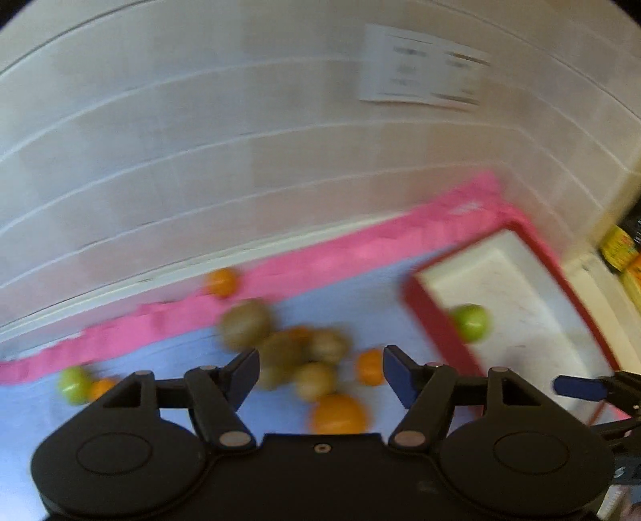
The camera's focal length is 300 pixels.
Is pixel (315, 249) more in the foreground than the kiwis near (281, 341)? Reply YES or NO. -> NO
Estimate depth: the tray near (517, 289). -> Seen from the camera, the tray near (517, 289) lies at a depth of 14.8 in.
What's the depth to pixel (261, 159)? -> From the viewpoint of this photo, pixel (261, 159) is 10.7 in away.
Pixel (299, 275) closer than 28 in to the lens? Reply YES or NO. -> YES
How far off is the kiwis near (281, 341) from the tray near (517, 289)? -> The tray near (517, 289) and the kiwis near (281, 341) are 13.8 in apart.
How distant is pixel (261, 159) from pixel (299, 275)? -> The distance from pixel (299, 275) to pixel (261, 159) is 6.0 in.
